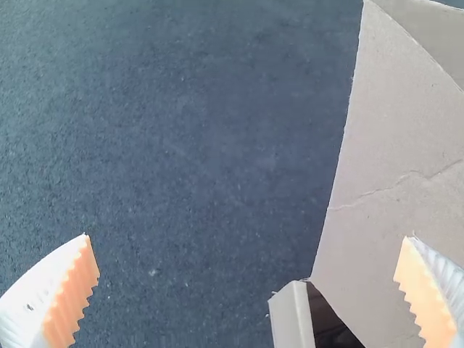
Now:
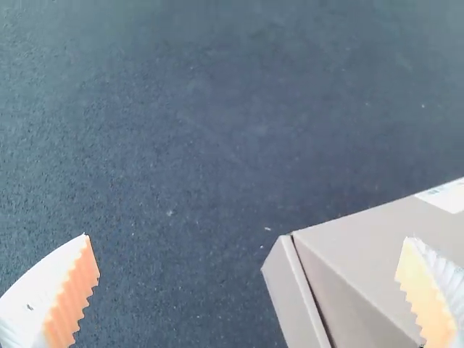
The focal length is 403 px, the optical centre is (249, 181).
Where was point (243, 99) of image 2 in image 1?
[246, 121]
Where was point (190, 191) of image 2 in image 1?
[178, 245]
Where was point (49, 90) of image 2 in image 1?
[15, 109]
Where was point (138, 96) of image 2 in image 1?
[116, 118]
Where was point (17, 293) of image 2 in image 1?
on the gripper
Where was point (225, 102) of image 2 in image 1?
[224, 125]
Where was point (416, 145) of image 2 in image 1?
hidden
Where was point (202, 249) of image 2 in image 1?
[194, 319]
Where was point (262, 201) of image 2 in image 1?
[270, 258]
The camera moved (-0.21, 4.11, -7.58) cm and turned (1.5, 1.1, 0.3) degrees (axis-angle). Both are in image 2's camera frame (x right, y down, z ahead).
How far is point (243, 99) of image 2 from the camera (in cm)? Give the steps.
Same point in image 1: (246, 121)
Lens distortion: small
Corrected for the turn = (246, 121) rotated by (-1.5, -1.1, -0.3) degrees = (238, 132)
Parallax in y = 132 − 99 = 33 px
Pixels from centre = 132 − 181 = -49 px
Depth = (focal length × move down − pixels from centre × move ahead) / parallax = (403 × 4.11 − (-49) × (-7.58)) / 33 = (1656.33 − 371.42) / 33 = 1284.91 / 33 = 38.9 cm
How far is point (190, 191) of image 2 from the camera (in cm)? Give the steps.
Same point in image 1: (178, 245)
Lens distortion: small
Corrected for the turn = (178, 245) rotated by (-1.5, -1.1, -0.3) degrees = (170, 257)
Parallax in y = 257 − 191 = 66 px
Pixels from centre = 257 − 181 = 76 px
Depth = (focal length × move down − pixels from centre × move ahead) / parallax = (403 × 4.11 − 76 × (-7.58)) / 66 = (1656.33 − (-576.08)) / 66 = 2232.41 / 66 = 33.8 cm
